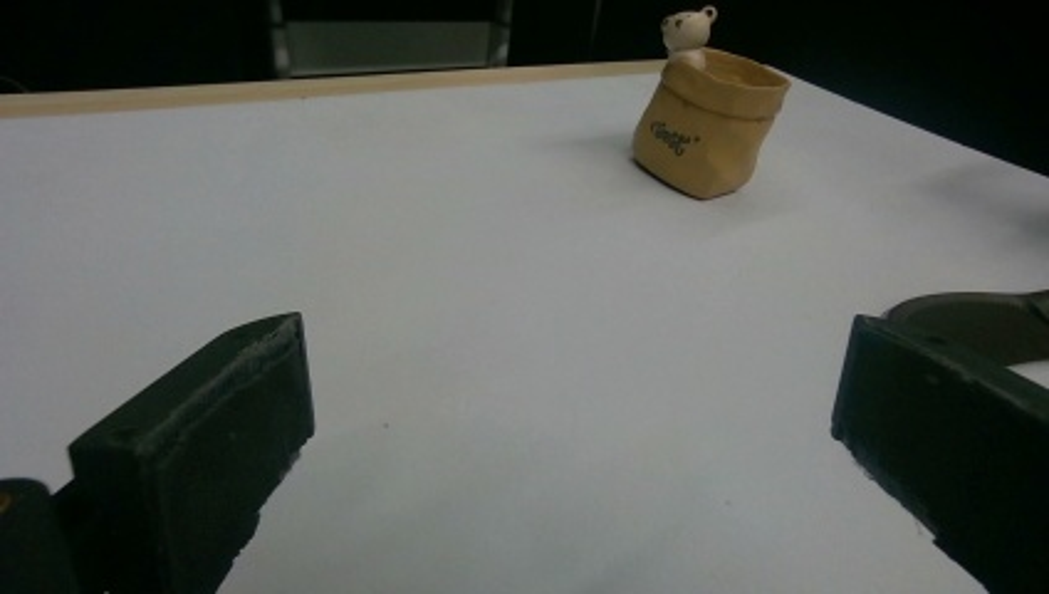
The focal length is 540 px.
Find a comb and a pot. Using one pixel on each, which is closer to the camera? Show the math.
Comb: at (978, 320), depth ≈ 28.8 cm
Pot: at (708, 122), depth ≈ 32.9 cm
Depths: 28.8 < 32.9
Closer to the camera: comb
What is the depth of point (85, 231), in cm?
24.4
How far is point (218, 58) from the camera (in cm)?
124.7
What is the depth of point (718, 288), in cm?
28.3
